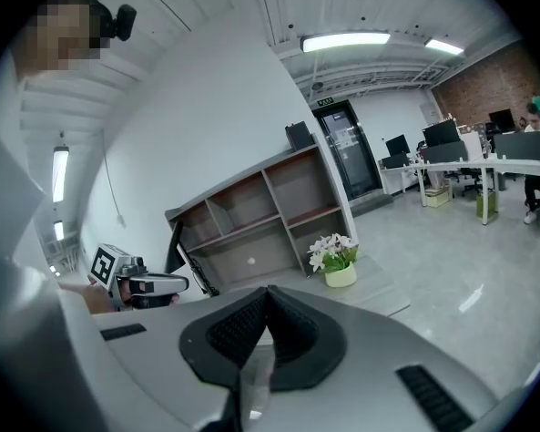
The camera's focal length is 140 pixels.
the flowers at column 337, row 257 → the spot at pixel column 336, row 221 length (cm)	26.8
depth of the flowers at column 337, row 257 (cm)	47.7
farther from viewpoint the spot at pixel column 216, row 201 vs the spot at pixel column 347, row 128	spot at pixel column 347, row 128
